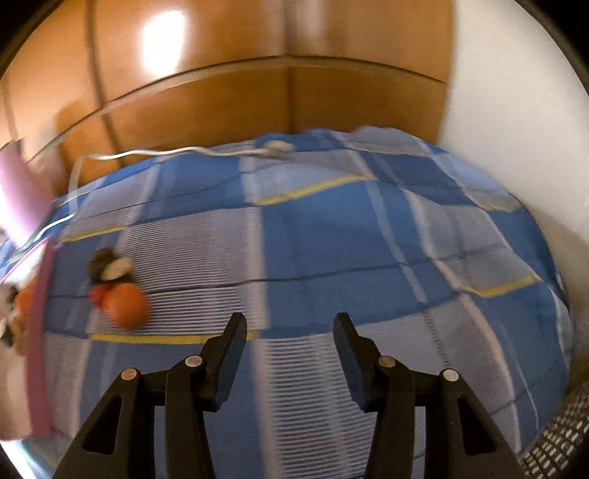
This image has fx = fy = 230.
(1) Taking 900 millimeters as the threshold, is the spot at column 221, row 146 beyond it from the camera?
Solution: No.
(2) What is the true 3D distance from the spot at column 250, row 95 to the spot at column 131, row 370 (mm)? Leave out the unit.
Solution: 433
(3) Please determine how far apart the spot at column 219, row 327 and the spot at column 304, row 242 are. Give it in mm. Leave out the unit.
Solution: 104
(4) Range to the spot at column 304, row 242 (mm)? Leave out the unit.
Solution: 204
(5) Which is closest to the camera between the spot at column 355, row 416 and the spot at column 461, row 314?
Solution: spot at column 355, row 416
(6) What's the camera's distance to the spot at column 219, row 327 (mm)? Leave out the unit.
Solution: 150
